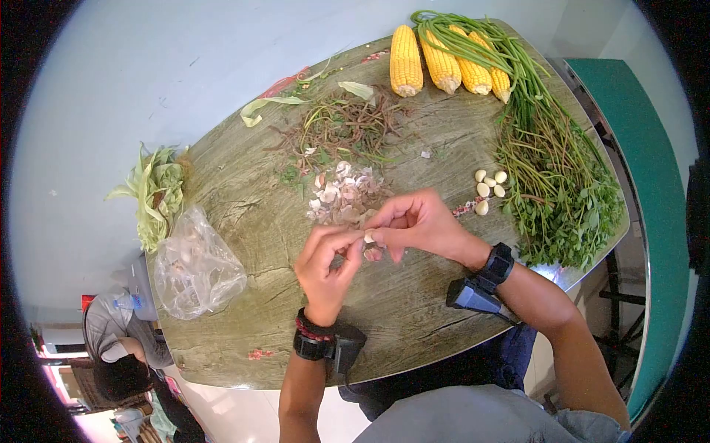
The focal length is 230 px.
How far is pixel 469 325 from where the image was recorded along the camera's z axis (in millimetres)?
274

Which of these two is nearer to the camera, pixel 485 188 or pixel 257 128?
pixel 485 188

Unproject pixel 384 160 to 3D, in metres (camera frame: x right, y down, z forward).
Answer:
(0.041, -0.084, 0.336)

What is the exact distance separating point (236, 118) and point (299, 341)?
476 mm

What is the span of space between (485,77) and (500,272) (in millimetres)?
293

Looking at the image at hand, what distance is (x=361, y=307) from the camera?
12.37 inches

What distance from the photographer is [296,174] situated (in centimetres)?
37.0

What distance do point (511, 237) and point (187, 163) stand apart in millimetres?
698

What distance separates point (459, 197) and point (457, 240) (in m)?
0.090

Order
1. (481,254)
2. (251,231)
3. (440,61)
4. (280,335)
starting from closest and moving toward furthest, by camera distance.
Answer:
1. (481,254)
2. (440,61)
3. (280,335)
4. (251,231)

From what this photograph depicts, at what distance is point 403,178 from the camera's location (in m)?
0.326

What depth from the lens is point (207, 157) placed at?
440mm

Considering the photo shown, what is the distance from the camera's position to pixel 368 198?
13.13 inches

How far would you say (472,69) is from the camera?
27.5 cm

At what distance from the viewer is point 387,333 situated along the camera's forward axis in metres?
0.300

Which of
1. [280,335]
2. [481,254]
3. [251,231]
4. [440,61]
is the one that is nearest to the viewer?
[481,254]

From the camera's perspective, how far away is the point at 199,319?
38.7 cm

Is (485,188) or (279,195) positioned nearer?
(485,188)

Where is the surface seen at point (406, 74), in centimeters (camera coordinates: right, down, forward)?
(7.7, -21.9, 29.8)

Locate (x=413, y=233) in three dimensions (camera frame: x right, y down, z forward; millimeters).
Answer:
(63, 19, 247)

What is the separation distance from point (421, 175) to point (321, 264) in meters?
0.193

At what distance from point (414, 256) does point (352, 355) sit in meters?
0.170

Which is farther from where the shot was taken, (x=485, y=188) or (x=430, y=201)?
(x=485, y=188)
